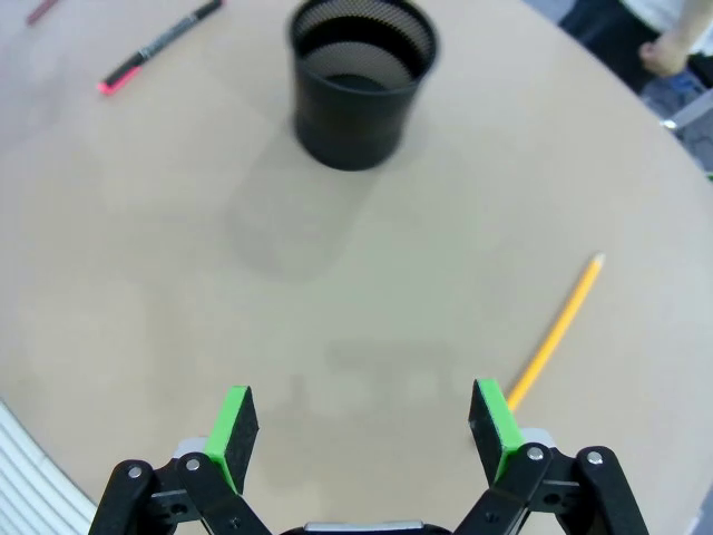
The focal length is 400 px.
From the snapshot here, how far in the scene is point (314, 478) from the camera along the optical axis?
0.247 meters

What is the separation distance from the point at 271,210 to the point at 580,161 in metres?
0.261

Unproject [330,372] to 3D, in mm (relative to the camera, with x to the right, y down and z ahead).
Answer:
(-17, 61, 258)

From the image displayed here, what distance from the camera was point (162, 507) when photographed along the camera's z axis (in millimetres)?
86

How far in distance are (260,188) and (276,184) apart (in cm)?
1.2

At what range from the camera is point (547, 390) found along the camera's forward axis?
27.2cm

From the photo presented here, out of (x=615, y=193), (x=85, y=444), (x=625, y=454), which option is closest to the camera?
(x=85, y=444)

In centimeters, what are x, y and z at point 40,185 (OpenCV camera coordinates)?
(-25.7, -7.5, 25.1)

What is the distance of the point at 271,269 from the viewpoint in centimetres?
26.4

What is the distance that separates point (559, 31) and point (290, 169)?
31.8 centimetres

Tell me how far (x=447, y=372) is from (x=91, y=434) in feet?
0.852

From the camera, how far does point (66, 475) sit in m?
0.225

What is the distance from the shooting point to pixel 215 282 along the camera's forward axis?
25.9 cm

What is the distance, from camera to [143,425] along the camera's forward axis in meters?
0.239

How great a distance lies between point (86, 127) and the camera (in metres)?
0.262

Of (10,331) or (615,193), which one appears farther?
(615,193)

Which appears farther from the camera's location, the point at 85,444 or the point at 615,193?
the point at 615,193

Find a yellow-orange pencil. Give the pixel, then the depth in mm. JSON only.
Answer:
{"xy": [554, 330], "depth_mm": 273}
